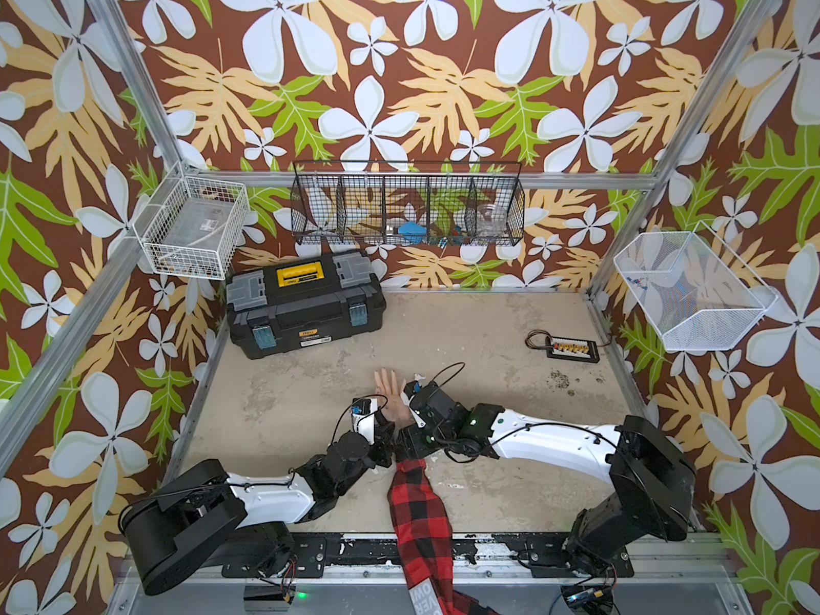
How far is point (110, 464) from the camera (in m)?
0.716
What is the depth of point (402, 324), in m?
1.157
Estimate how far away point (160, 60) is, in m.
0.767
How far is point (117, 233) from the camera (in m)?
0.740
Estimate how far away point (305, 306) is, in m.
0.962
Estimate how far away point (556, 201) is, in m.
1.016
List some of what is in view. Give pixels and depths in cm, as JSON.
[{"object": "blue item in black basket", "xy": [413, 233], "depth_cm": 95.8}, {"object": "black wire basket", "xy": [351, 203], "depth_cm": 99.5}, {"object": "black power strip with cable", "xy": [573, 349], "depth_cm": 107.0}]
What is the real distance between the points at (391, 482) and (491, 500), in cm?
22.4
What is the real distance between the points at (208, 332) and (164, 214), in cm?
39.0
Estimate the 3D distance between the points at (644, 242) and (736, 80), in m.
0.381
